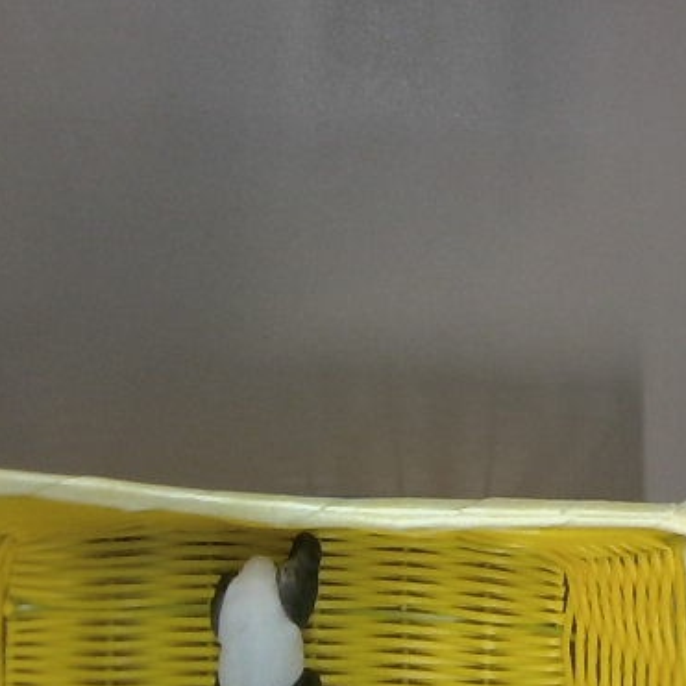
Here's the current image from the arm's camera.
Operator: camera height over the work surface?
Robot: ~0.353 meters
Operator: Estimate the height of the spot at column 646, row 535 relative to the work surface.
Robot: ~0.067 meters
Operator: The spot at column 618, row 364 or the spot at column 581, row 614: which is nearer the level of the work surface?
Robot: the spot at column 618, row 364
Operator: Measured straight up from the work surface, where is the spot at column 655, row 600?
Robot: ~0.058 meters
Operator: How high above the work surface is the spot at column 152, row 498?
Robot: ~0.072 meters
